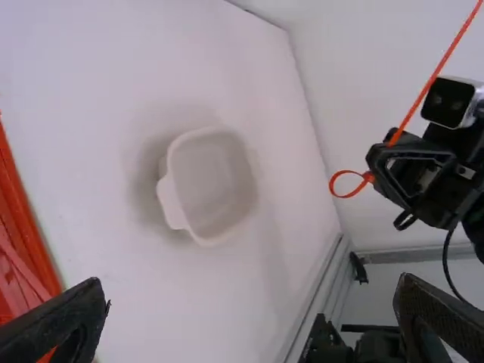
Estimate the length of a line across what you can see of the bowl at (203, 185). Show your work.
Physical span ≈ 14.4 cm
Opposite edges: (190, 131), (220, 240)
Span in the image = √((220 − 190)² + (240 − 131)²) = 113 px
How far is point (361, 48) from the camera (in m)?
0.862
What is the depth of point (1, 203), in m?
0.216
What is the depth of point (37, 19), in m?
0.275
